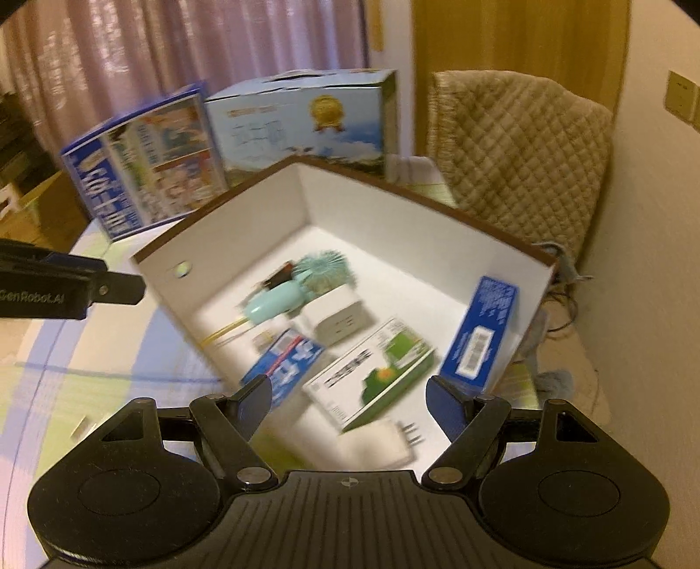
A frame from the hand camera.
The white charger at (334, 314) — how wide is it in reality (centimeters)? Roughly is fine. Don't use digits. Answer: Six centimetres.
How far away from the viewer does the white charger at (334, 314) sit (centimeters)? Roughly is fine. Don't use digits. Answer: Thirty-one centimetres.
